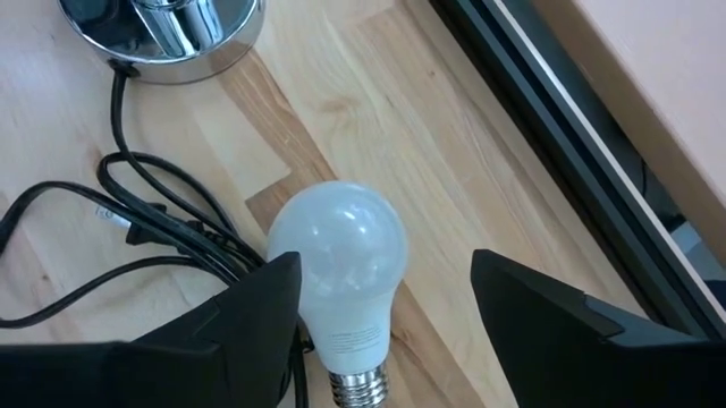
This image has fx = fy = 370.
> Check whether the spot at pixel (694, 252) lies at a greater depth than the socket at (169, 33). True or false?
true
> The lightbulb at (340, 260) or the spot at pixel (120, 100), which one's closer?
lightbulb at (340, 260)
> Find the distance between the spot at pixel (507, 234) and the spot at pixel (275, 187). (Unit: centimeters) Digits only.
12.3
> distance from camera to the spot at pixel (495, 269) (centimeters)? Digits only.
9.2
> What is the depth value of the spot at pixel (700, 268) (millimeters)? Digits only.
212
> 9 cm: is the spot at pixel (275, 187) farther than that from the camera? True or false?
true
